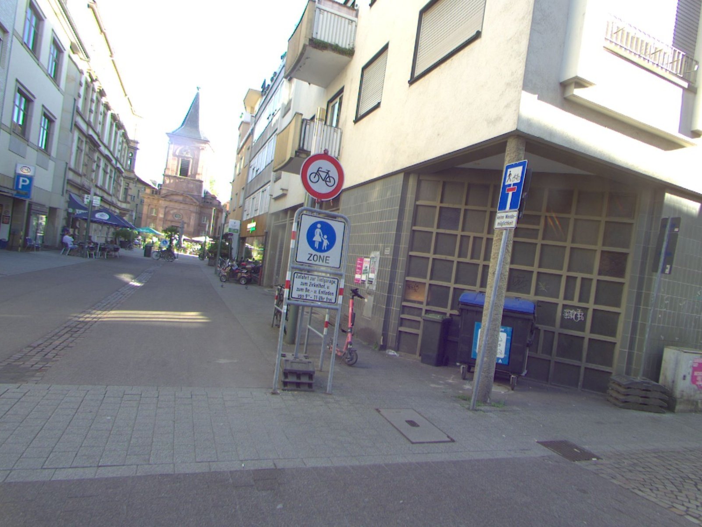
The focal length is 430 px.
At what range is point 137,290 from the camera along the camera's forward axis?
15.1 metres

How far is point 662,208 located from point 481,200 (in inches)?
119

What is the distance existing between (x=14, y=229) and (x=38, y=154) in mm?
3846

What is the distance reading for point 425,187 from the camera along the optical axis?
8.82 meters

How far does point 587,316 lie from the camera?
7.48 metres

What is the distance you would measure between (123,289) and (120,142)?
4002cm

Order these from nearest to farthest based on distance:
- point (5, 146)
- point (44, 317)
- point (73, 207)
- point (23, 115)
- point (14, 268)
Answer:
point (44, 317) < point (14, 268) < point (5, 146) < point (23, 115) < point (73, 207)

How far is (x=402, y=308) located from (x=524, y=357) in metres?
2.76

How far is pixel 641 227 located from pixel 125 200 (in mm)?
58199

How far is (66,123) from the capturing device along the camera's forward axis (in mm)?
27197

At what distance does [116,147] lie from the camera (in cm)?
4721

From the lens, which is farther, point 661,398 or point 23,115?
point 23,115

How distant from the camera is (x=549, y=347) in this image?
770cm

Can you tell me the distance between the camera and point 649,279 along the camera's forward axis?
709cm

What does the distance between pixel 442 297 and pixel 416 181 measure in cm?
233

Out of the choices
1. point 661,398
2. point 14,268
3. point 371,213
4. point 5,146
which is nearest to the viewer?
point 661,398

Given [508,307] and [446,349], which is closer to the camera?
[508,307]

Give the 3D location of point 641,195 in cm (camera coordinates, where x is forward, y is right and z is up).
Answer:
(723, 501, 113)

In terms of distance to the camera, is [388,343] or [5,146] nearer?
[388,343]

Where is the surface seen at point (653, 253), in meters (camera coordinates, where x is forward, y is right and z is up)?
(7.10, 5.14, 0.17)

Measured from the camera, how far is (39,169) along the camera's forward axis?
2431 centimetres

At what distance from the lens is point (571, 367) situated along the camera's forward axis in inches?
297

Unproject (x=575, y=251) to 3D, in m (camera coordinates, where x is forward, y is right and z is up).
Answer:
(7.60, 4.05, 0.21)
